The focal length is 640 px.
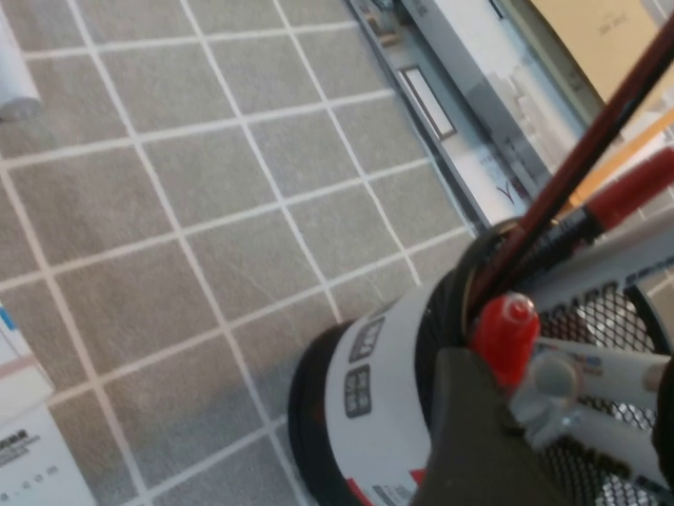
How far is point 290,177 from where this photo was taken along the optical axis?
0.270m

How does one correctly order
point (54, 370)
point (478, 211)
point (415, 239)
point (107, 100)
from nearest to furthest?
point (54, 370)
point (107, 100)
point (415, 239)
point (478, 211)

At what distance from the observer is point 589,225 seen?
0.177 m

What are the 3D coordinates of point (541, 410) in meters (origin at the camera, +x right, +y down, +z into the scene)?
(0.060, 0.042, 0.183)

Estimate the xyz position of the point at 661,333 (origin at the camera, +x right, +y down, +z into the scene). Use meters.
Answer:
(0.104, 0.023, 0.202)

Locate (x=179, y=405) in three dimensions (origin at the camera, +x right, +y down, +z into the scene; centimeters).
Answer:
(-5.0, 4.8, 21.4)

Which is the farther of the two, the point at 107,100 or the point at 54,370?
the point at 107,100

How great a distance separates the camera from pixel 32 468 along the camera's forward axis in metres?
0.167

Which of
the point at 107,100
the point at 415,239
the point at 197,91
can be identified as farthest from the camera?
the point at 415,239

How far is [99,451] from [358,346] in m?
0.086

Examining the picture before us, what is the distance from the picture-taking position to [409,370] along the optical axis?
0.176 meters

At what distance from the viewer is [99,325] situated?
0.210 meters

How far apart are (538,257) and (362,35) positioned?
0.185 meters

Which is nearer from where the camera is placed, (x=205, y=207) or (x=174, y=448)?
(x=174, y=448)

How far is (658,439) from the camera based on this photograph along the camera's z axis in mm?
118

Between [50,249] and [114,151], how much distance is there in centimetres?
4.5

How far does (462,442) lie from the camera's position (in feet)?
0.261

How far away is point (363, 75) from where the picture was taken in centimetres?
31.5

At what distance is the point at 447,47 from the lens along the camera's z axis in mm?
334

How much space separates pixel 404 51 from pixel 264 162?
0.114 meters

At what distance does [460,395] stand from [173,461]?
14.0 centimetres

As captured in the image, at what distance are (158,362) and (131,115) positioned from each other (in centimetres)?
9.5

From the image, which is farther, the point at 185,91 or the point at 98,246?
the point at 185,91
